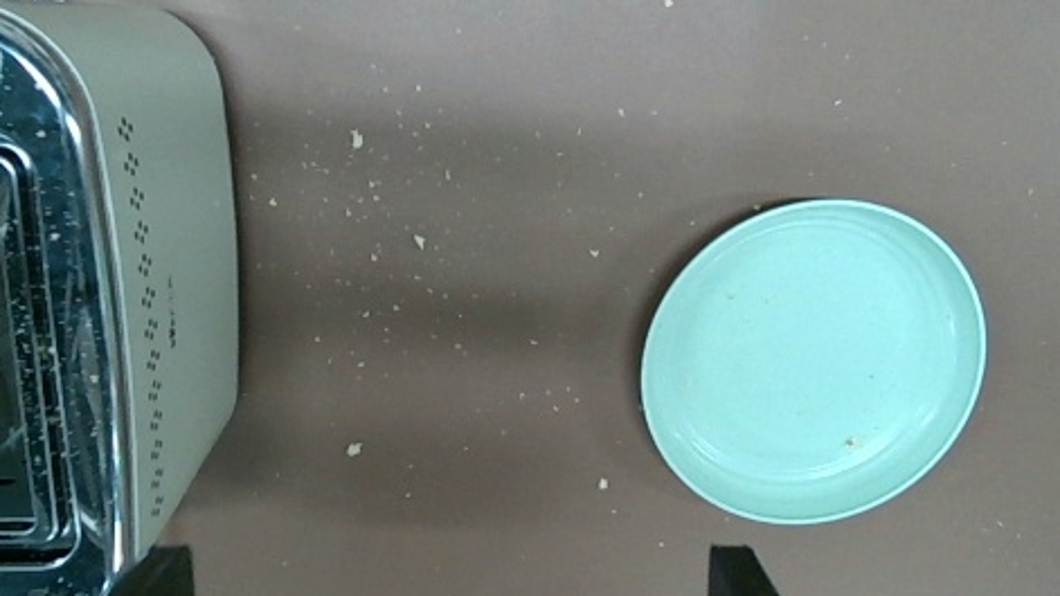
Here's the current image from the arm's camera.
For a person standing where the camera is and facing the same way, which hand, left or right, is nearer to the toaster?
Left
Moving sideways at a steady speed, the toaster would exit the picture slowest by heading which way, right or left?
Right
